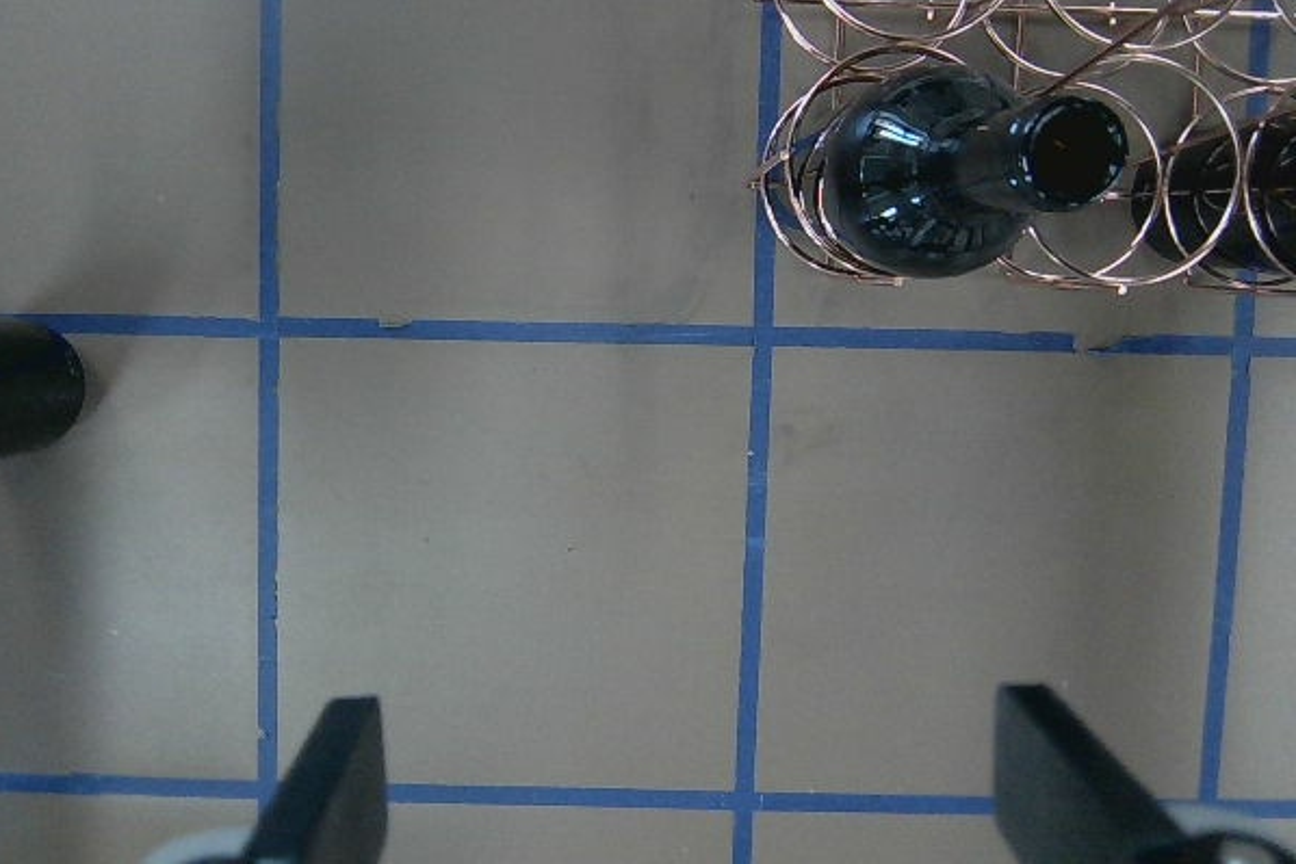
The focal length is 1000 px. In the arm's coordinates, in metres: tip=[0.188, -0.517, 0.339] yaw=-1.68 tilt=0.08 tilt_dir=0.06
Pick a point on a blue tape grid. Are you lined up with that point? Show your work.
Blue tape grid: at (271, 328)
Going straight down, the gripper lands at: (643, 448)
Offset right in the picture ~ -0.184 m
Offset up in the picture ~ 0.063 m
Picture right, in the arm's axes = (cos(yaw), sin(yaw)) = (cos(-1.68), sin(-1.68)) = (-0.109, -0.994)
Picture up, in the arm's axes = (-sin(yaw), cos(yaw)) = (0.994, -0.109)
Move = offset right * picture right + offset up * picture up = -0.184 * (-0.109, -0.994) + 0.063 * (0.994, -0.109) = (0.083, 0.176) m
New position = tip + move = (0.188, -0.517) + (0.083, 0.176) = (0.271, -0.341) m
Length of the move = sqrt(0.083**2 + 0.176**2) = 0.195 m
Lined up (within 0.02 m)? 0.195 >= 0.02, so no
